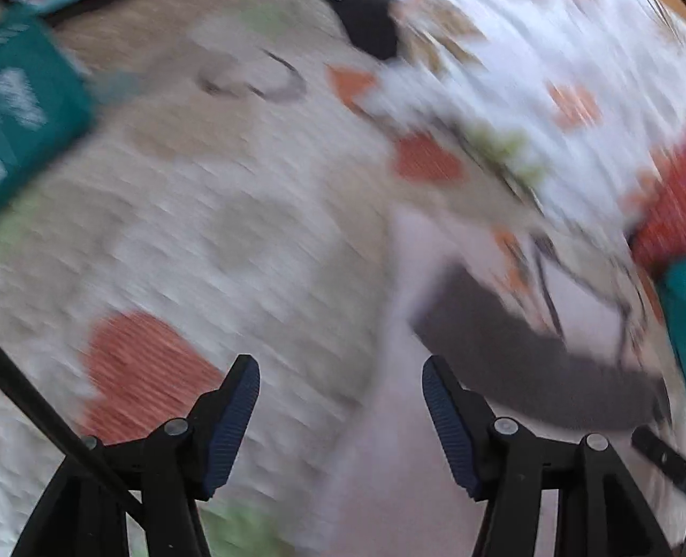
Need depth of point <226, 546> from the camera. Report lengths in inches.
approximately 4.5 inches
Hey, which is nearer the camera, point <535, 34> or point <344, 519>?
point <344, 519>
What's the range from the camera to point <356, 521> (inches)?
approximately 5.6 inches
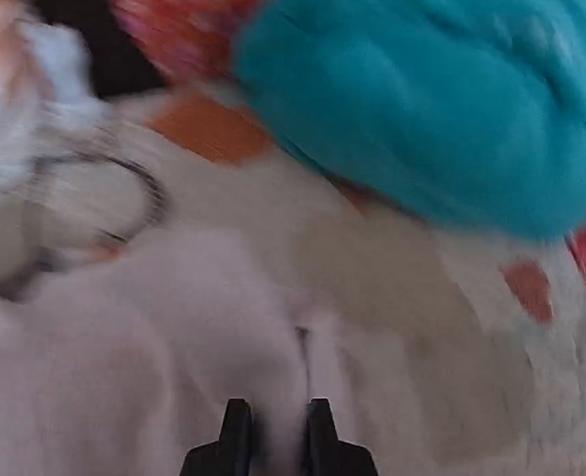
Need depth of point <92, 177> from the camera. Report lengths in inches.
approximately 10.1 inches
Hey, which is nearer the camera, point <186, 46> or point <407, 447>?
point <407, 447>
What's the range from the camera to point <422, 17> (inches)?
approximately 8.9 inches
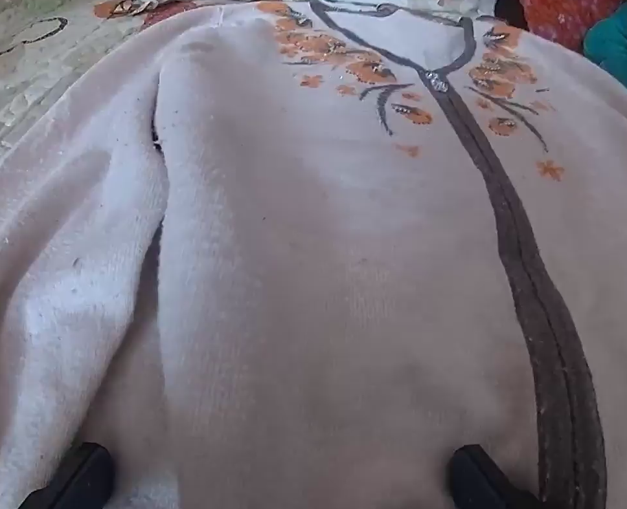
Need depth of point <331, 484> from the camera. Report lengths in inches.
approximately 3.4 inches
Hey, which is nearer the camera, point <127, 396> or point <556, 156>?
point <127, 396>
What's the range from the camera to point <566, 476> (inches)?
approximately 3.4 inches
